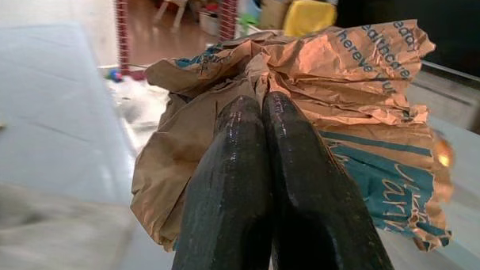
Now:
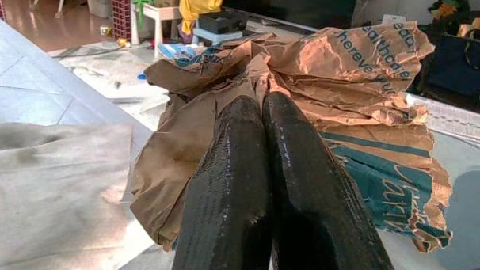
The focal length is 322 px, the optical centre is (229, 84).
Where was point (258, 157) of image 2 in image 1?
on the gripper
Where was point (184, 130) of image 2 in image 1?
moved
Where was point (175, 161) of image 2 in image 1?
moved
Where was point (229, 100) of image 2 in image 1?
moved
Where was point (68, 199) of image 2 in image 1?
out of view
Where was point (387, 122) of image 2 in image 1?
moved
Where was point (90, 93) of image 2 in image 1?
[120, 141]
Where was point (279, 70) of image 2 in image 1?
moved
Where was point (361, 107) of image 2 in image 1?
moved
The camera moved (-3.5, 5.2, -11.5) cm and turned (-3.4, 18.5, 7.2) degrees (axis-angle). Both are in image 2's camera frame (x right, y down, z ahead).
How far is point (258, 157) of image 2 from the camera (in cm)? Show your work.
In image 1: it moves with the camera, so can't triangulate
Estimated depth ≈ 6.5 cm
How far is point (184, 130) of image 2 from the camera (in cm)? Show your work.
In image 1: it moved, so can't triangulate
Estimated depth ≈ 12.4 cm
